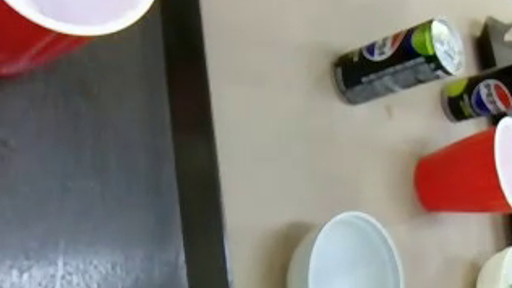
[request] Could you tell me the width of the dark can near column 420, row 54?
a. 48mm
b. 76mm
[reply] a. 48mm
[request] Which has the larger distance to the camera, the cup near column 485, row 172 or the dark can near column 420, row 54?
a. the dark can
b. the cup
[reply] b. the cup
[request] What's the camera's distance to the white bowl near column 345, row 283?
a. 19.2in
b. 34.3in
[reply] a. 19.2in
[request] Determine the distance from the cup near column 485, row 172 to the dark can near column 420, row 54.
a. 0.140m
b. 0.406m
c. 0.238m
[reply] a. 0.140m
